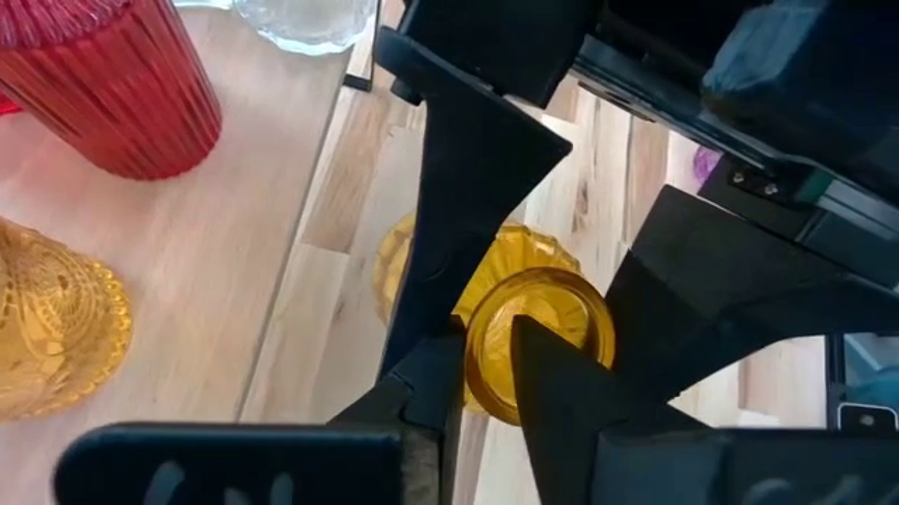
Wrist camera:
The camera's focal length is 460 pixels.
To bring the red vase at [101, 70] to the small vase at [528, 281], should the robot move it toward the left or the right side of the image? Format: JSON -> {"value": "right"}
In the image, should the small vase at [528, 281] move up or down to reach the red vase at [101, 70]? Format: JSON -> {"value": "up"}
